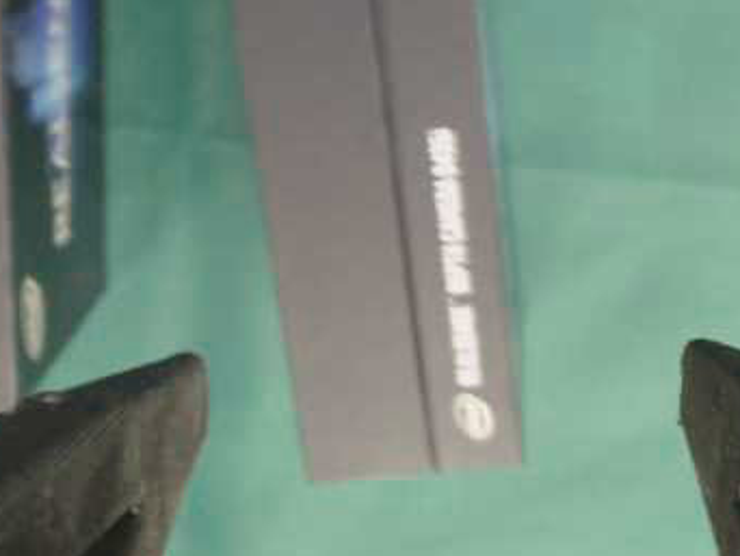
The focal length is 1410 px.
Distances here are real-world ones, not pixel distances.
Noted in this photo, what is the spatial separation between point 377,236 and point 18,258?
8.5 cm

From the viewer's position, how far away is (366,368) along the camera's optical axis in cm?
32.9

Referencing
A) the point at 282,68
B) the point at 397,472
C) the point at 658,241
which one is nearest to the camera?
the point at 282,68

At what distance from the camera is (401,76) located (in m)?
0.307

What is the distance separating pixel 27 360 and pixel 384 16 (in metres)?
0.123

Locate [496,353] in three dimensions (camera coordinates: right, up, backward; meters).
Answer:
(0.029, -0.018, -0.325)

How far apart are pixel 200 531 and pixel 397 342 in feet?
0.490

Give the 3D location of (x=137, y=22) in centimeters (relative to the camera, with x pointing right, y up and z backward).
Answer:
(-6.4, 7.1, -39.7)

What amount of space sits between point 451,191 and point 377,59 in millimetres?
33

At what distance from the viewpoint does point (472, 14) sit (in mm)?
303

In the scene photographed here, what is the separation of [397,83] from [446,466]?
92 mm

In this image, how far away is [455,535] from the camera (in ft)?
1.447

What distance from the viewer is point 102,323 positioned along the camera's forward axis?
0.426 meters

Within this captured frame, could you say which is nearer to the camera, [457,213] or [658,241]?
[457,213]

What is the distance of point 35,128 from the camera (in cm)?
34.2

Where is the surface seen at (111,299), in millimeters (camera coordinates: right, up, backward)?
(-77, -7, -424)

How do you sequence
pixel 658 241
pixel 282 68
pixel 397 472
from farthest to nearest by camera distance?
pixel 658 241, pixel 397 472, pixel 282 68

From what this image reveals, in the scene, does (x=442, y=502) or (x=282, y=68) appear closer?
(x=282, y=68)

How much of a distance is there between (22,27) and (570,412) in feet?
0.645

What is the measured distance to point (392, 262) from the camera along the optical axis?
32.0cm

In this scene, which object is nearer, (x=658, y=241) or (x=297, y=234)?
(x=297, y=234)

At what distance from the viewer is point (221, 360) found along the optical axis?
0.427m

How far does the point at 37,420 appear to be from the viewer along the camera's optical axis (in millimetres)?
128
